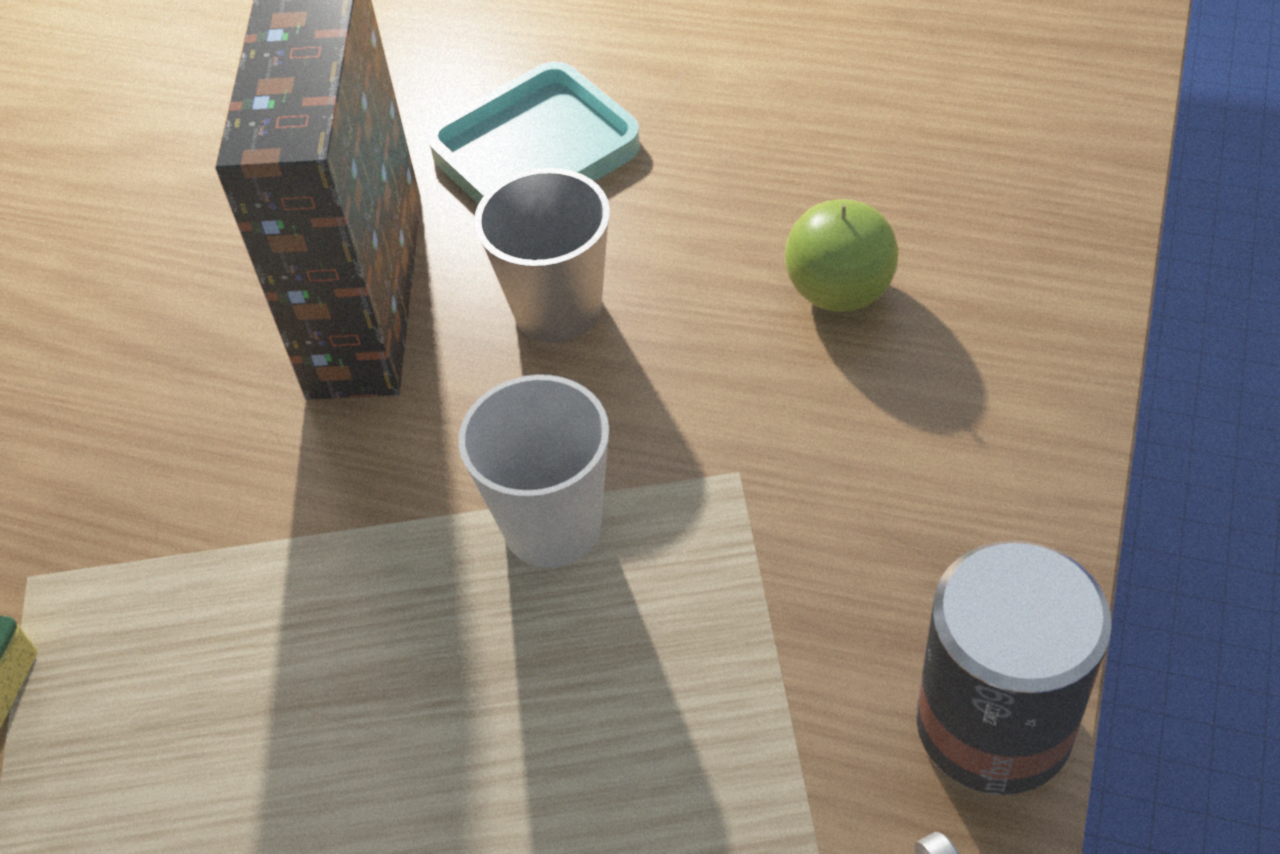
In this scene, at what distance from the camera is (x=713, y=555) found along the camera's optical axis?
0.814 m

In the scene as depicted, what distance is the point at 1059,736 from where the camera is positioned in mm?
681

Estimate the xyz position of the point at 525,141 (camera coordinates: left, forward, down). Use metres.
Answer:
(0.075, 1.013, -0.186)

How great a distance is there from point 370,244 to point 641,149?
238mm

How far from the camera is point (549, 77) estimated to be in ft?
3.416

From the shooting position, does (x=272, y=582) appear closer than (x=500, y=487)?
No

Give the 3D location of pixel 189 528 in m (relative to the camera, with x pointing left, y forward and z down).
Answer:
(0.246, 0.848, 0.055)

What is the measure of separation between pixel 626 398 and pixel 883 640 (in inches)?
8.14

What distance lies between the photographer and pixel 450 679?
780 millimetres

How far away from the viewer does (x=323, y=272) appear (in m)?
0.812

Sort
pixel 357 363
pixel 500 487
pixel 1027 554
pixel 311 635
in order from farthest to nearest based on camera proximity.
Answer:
1. pixel 357 363
2. pixel 311 635
3. pixel 500 487
4. pixel 1027 554

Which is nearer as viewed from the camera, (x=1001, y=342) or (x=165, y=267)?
(x=1001, y=342)

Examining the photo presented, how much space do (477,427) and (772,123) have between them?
1.132 feet

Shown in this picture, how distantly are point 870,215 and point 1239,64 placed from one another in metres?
1.313

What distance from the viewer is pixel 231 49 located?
1.097 metres

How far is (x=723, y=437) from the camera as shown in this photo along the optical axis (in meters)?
0.860

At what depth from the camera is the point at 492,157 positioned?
100.6 cm
